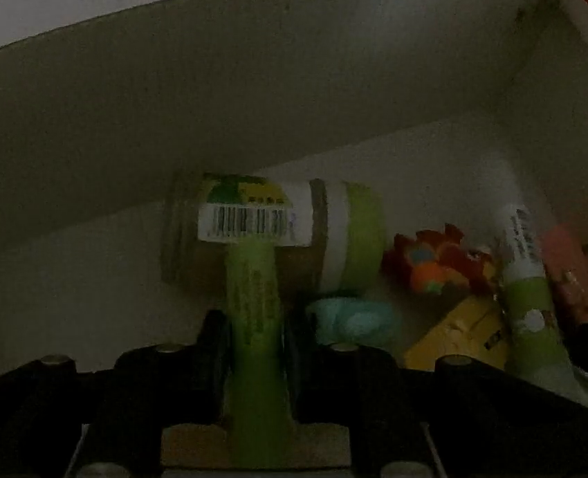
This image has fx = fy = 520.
For this image, determine the depth of the orange toy at column 434, row 263.
Answer:
7.8 in
For this image, determine the depth of the slim green tube at column 253, row 292.
Answer:
5.7 in
For this image, determine the depth of the pink box at column 571, row 271.
Answer:
7.8 in
For this image, determine the depth of the yellow box at column 461, row 333.
Answer:
7.2 in
